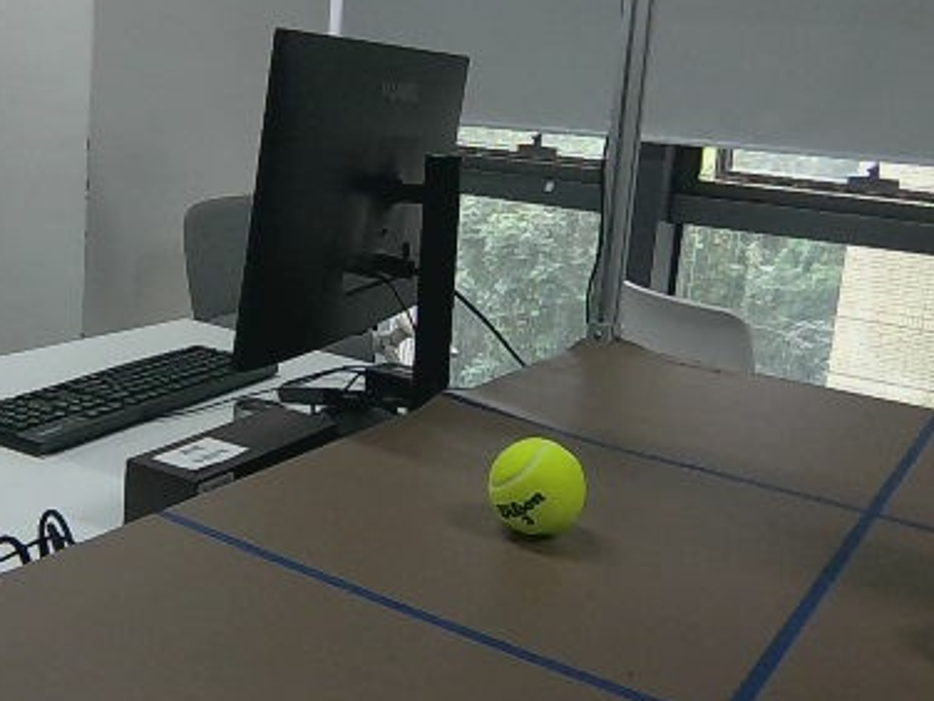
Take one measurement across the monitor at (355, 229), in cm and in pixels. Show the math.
Physical size ~ 31.2 cm
Endpoints: (343, 337), (377, 43)
Size in pixels = sqrt((377 - 343)**2 + (337 - 43)**2) = 296 px
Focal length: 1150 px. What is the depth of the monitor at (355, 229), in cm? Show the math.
Depth = focal length * physical size / size in pixels = 1150 * 31.2 / 296 = 121.2 cm
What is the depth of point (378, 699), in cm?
59.3
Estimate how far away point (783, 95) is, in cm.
245.6
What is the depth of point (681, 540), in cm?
83.2
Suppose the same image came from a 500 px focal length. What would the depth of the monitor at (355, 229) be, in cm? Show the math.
Depth = focal length * physical size / size in pixels = 500 * 31.2 / 296 = 52.7 cm
